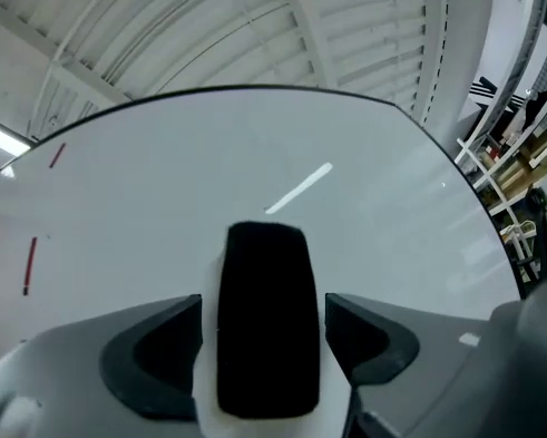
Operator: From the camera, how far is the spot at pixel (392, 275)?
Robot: The camera is 11.8 centimetres from the spot at pixel (392, 275).
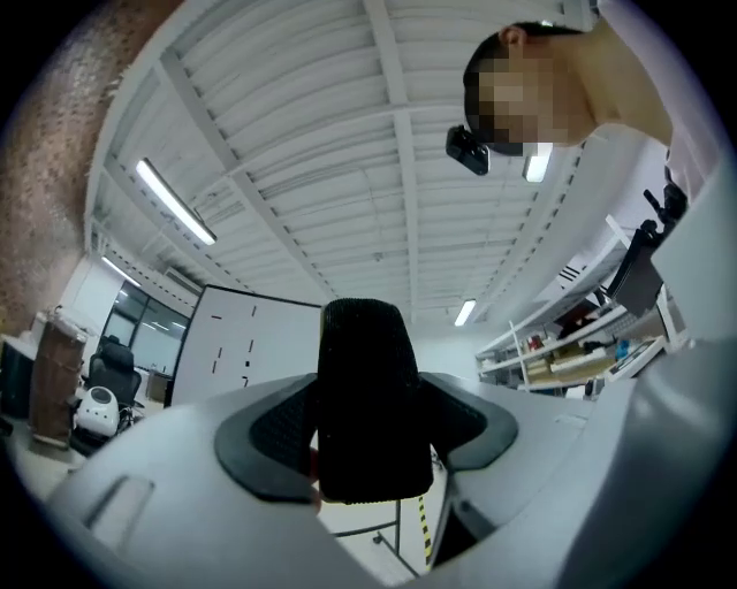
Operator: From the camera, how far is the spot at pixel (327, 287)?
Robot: The camera is 302.0 centimetres from the spot at pixel (327, 287).
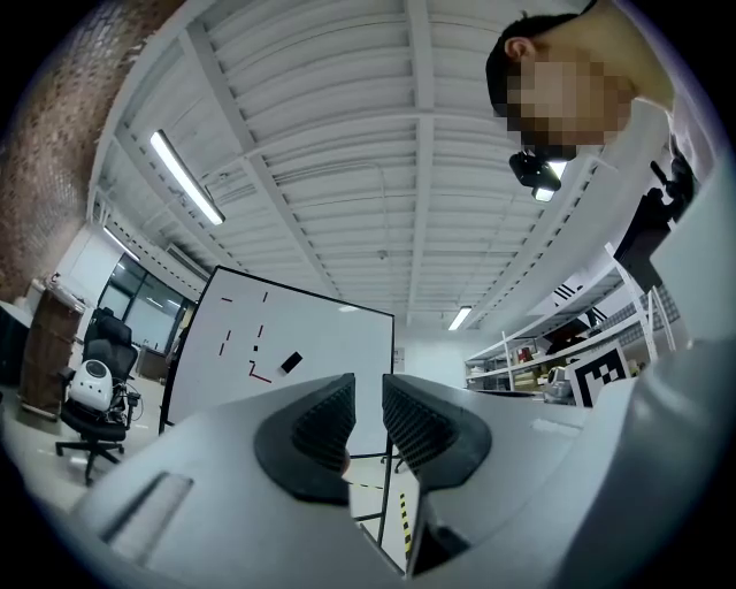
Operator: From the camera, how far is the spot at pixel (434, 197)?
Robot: The camera is 158.0 centimetres from the spot at pixel (434, 197).
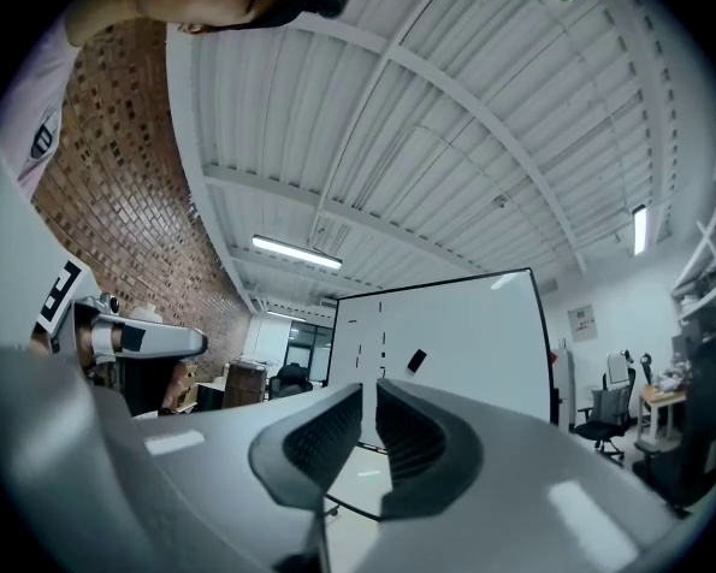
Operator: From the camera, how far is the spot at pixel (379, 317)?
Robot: The camera is 105.1 centimetres from the spot at pixel (379, 317).
